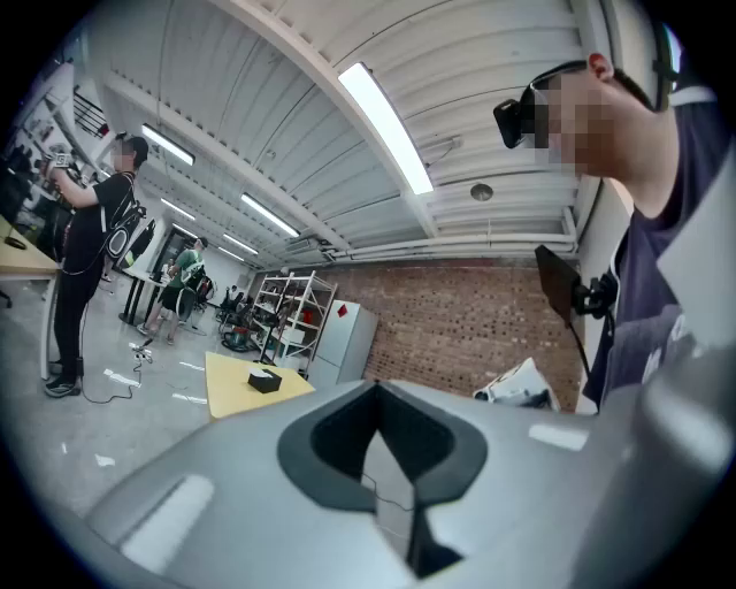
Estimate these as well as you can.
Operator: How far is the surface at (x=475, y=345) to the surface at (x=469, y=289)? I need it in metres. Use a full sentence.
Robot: As the crow flies, the surface at (x=475, y=345) to the surface at (x=469, y=289) is 0.71 metres.
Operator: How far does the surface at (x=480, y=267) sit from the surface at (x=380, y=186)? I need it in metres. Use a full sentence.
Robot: The distance from the surface at (x=380, y=186) to the surface at (x=480, y=267) is 1.66 metres.
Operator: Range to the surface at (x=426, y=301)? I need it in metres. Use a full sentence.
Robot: The depth of the surface at (x=426, y=301) is 2.33 metres.
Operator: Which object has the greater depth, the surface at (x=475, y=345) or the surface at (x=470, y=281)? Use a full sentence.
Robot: Of the surface at (x=475, y=345) and the surface at (x=470, y=281), the more remote from the camera is the surface at (x=470, y=281).
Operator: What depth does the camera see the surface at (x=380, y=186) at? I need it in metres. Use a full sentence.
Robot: From the viewpoint of this photo, the surface at (x=380, y=186) is 2.00 metres away.
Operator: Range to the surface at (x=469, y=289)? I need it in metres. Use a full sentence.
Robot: The photo places the surface at (x=469, y=289) at a depth of 2.04 metres.
